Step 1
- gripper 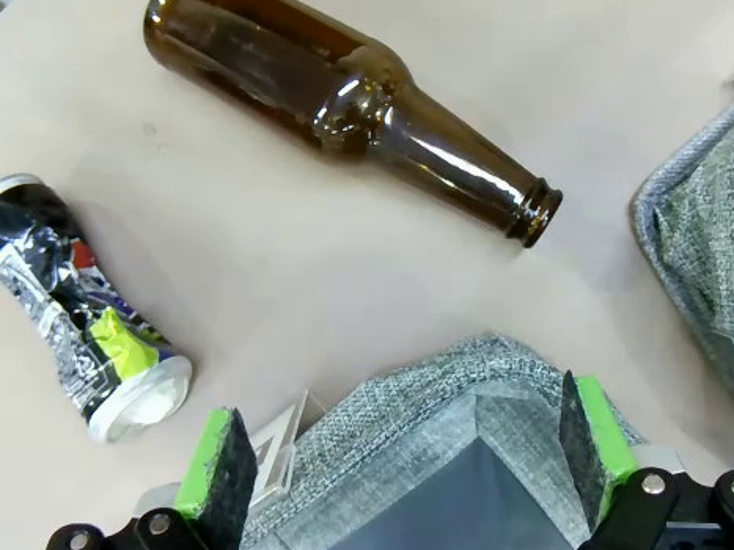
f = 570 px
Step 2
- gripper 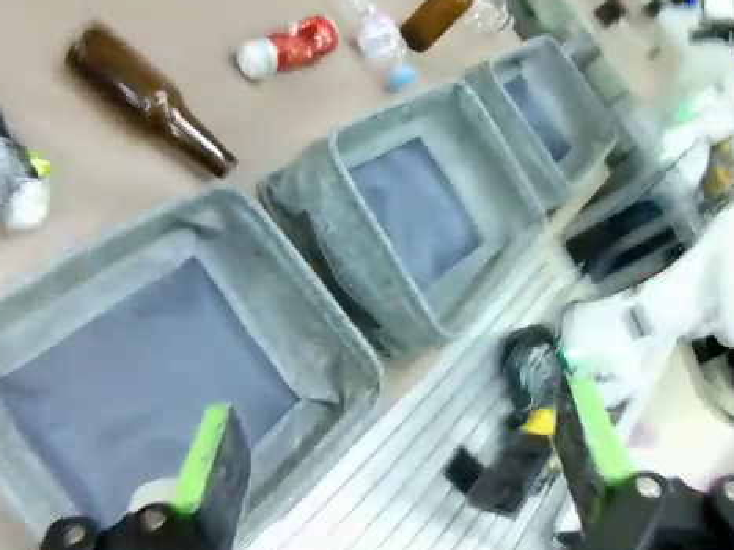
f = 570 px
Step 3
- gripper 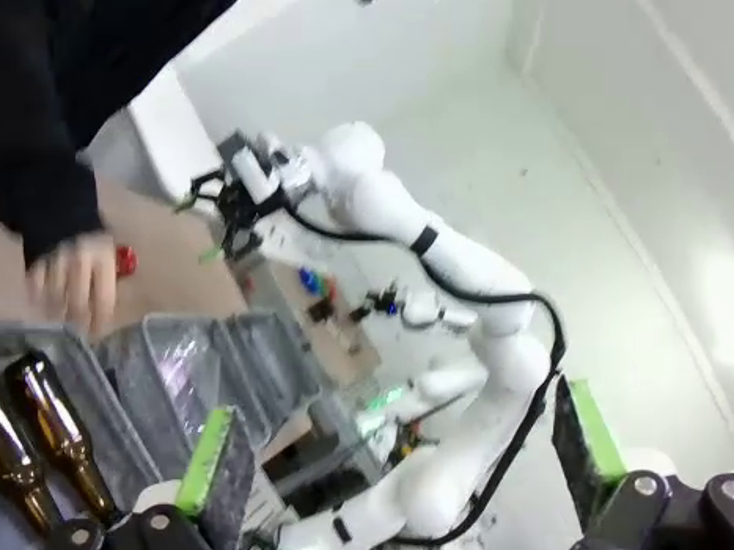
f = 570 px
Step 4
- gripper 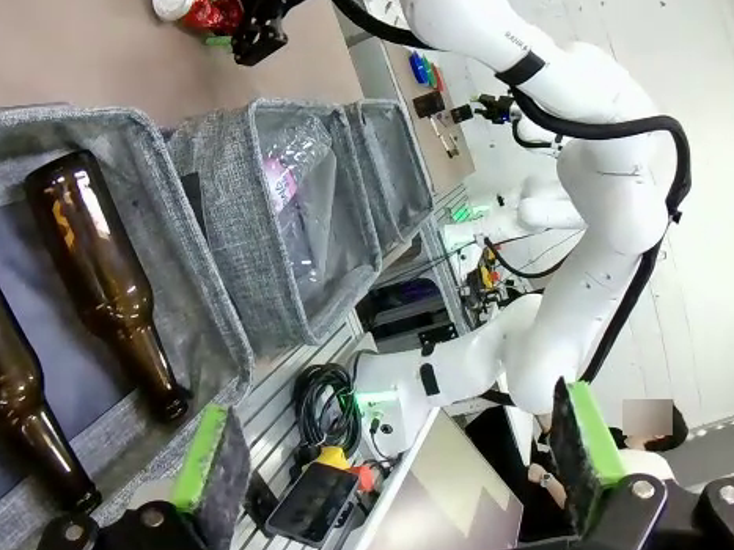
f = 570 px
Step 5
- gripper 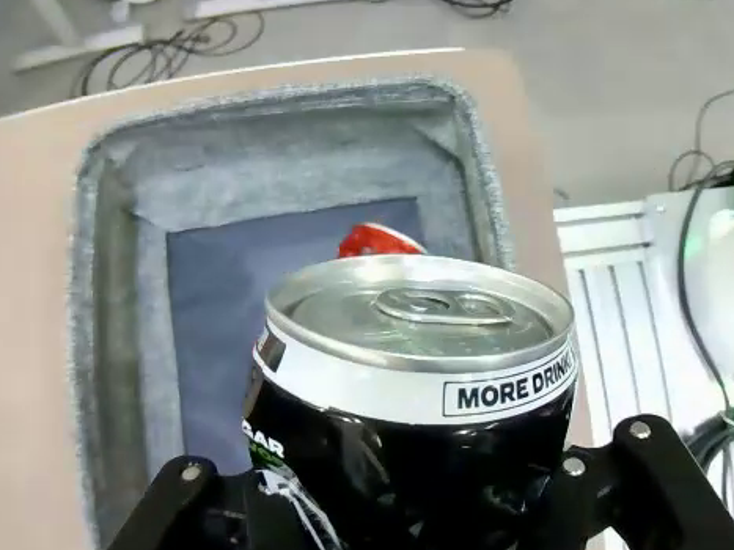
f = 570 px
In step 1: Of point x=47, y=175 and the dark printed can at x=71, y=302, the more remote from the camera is point x=47, y=175.
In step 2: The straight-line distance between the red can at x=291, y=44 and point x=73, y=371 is 16.0 inches.
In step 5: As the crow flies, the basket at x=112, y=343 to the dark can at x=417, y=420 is 9.9 inches.
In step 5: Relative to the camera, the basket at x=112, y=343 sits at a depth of 11.5 inches.
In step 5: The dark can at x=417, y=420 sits 3.4 inches from the camera.
